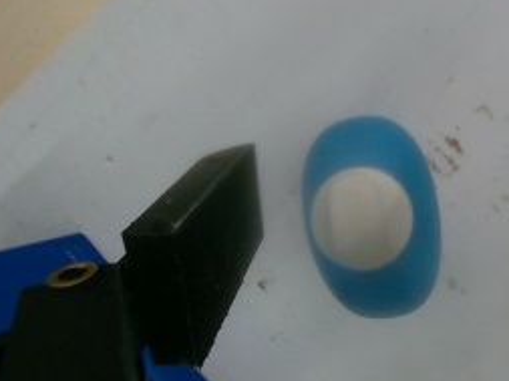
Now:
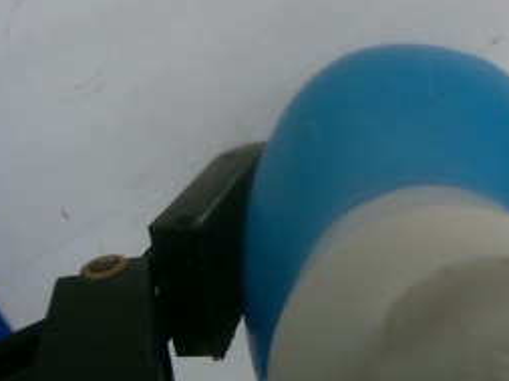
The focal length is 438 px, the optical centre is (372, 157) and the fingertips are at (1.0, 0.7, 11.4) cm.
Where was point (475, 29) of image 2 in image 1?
[434, 76]
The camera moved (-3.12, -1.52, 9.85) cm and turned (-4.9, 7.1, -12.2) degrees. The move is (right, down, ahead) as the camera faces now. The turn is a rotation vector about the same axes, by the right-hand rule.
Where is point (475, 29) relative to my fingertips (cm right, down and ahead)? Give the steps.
Match in image 1: (434, 76)
Lens distortion: small
Without the rotation = (434, 76) rotated by (4.9, -7.1, 12.2) degrees = (400, 47)
Disparity in x = 400 − 475 = -75 px
Pixels from centre = 400 − 372 = 28 px
Depth = (focal length × move right − pixels from centre × move ahead) ÷ disparity = (438 × (-3.12) − 28 × 9.85) ÷ (-75) = (-1366.56 − 275.8) ÷ (-75) = -1642.36 ÷ (-75) = 21.9 cm
Right of the camera = (x − centre x) × depth ÷ focal length = (475 − 372) × 21.9 ÷ 438 = 5.1 cm
Down from the camera = (y − centre y) × depth ÷ focal length = (29 − 157) × 21.9 ÷ 438 = -6.4 cm
Offset = (right, down, depth) − fingertips = (5.1, -6.4, 21.9) − (1.0, 0.7, 11.4) = (4.1, -7.1, 10.5) cm
Between the fingers? no
